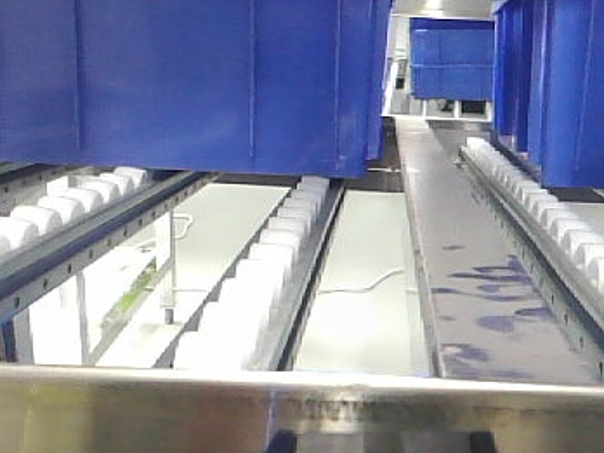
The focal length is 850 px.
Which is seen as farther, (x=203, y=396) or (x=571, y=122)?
(x=571, y=122)

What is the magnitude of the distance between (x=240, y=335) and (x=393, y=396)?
0.127 metres

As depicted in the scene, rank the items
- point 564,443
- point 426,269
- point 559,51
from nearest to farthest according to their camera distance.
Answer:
point 564,443 < point 426,269 < point 559,51

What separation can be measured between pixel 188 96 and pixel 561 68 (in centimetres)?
28.8

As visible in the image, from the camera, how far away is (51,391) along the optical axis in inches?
8.03

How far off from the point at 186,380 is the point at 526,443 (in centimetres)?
8.2

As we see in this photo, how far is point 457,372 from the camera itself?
269 mm

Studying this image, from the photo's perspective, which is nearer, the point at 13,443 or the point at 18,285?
the point at 13,443

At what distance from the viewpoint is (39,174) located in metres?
0.818

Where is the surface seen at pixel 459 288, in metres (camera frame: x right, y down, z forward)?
(0.068, 0.027, 0.371)

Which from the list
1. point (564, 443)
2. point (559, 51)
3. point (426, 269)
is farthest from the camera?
point (559, 51)

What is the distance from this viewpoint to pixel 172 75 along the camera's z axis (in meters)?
0.675

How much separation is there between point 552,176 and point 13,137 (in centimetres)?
42.8

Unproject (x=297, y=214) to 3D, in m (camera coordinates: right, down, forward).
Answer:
(-0.003, -0.008, 0.593)

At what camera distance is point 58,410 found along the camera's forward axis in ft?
0.673

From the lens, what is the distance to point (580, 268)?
1.502 feet

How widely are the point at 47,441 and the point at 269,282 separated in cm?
21.2

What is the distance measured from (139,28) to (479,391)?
1.735ft

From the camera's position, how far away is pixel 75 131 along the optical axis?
27.40 inches

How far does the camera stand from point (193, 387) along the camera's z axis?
20.5 cm

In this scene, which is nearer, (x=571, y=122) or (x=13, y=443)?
(x=13, y=443)

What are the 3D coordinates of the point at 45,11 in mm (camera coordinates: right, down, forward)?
(-191, -162, 671)

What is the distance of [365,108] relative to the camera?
2.191ft
